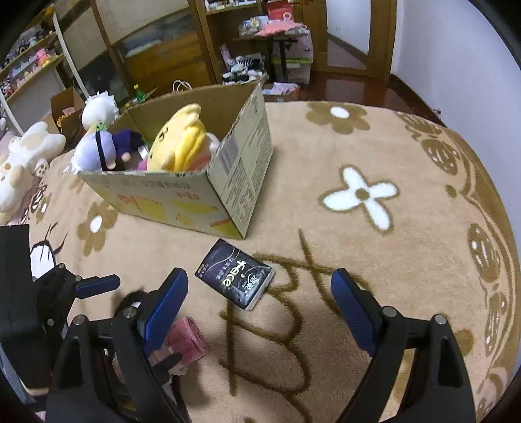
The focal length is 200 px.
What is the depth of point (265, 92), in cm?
103.3
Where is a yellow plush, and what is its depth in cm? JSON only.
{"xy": [179, 140], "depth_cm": 18.1}
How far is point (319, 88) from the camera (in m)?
1.286
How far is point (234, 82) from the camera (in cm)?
99.9
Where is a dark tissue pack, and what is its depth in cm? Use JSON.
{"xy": [232, 272], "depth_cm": 18.0}
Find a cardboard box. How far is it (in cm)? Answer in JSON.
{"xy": [214, 200], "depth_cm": 15.4}
